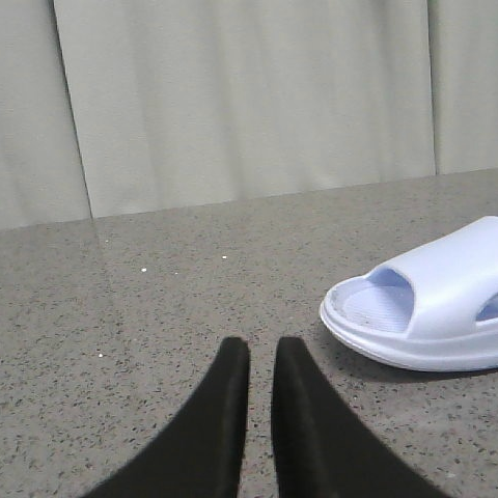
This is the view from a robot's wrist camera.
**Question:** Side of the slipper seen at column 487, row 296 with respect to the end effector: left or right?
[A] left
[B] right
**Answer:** [B]

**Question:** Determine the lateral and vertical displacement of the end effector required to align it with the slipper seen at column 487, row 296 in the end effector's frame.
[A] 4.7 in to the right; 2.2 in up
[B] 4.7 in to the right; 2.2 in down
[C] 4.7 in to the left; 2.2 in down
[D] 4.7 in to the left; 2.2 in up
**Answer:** [B]

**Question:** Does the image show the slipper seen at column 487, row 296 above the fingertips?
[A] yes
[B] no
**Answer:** [A]

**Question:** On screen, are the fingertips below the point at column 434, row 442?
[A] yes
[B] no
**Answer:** [B]

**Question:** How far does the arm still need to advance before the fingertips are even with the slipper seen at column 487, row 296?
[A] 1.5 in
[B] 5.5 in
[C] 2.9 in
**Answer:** [B]

